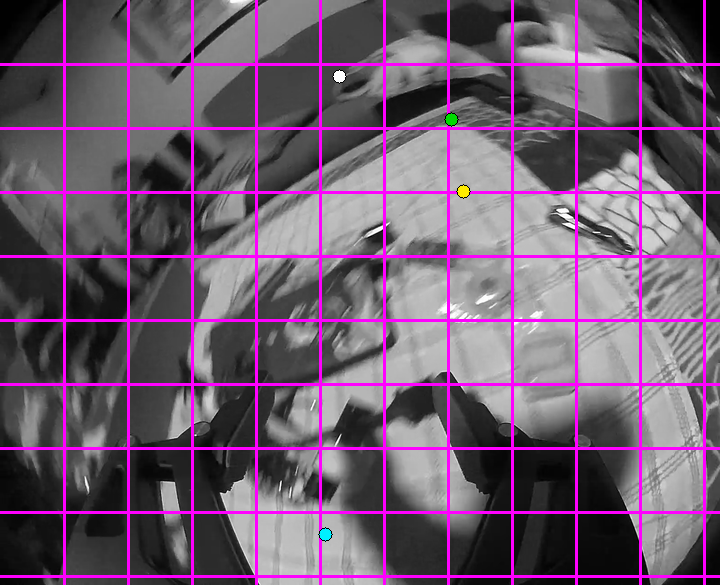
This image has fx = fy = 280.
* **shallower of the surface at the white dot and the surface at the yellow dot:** surface at the yellow dot
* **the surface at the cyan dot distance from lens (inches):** 4.9
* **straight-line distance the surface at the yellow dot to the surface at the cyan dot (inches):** 12.0
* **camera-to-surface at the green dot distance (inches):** 14.3
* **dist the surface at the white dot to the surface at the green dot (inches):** 44.9
